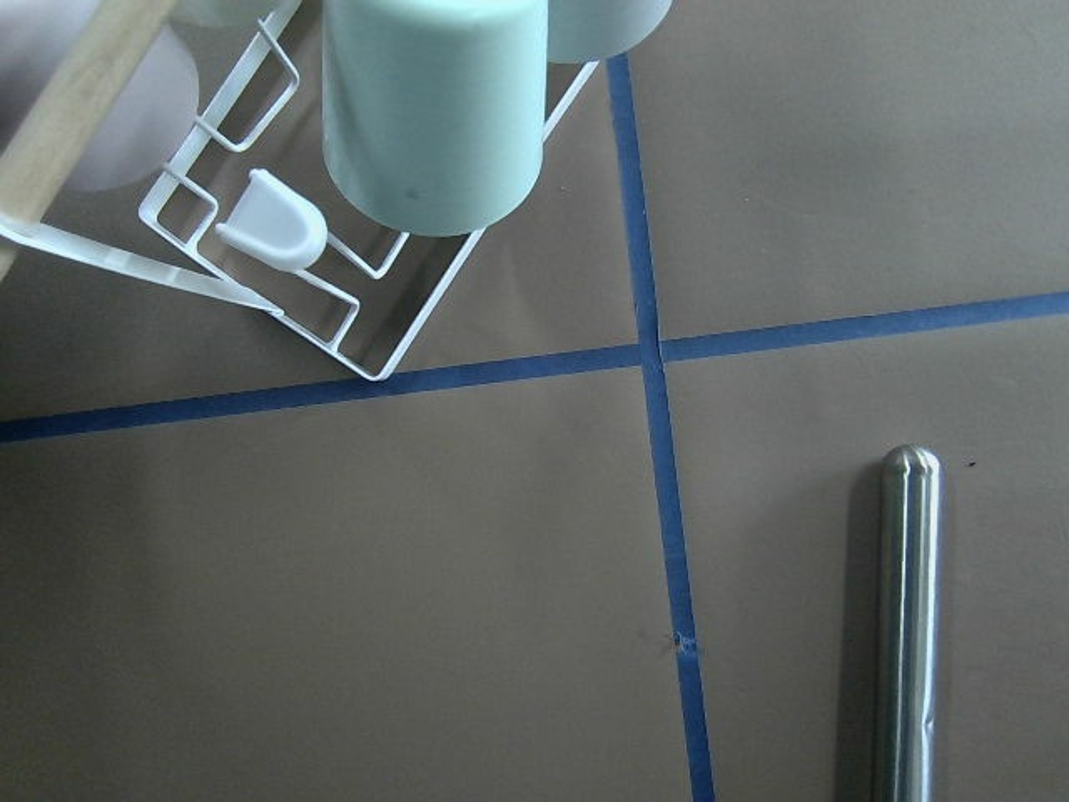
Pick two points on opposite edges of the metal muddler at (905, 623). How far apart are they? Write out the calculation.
Real size ≈ 2.4 cm
Edge pixels: (879, 623), (936, 625)
Size in the image = sqrt((936 - 879)^2 + (625 - 623)^2) = 57 px
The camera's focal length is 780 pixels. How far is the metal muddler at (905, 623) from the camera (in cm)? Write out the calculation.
Distance from the camera = focal length * real size / size in the image = 780 * 2.4 / 57 = 32.8 cm
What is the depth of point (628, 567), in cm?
35.2
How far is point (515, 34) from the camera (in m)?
0.21
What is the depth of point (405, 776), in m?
0.36
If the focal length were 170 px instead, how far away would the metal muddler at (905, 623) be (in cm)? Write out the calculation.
Distance from the camera = focal length * real size / size in the image = 170 * 2.4 / 57 = 7.2 cm
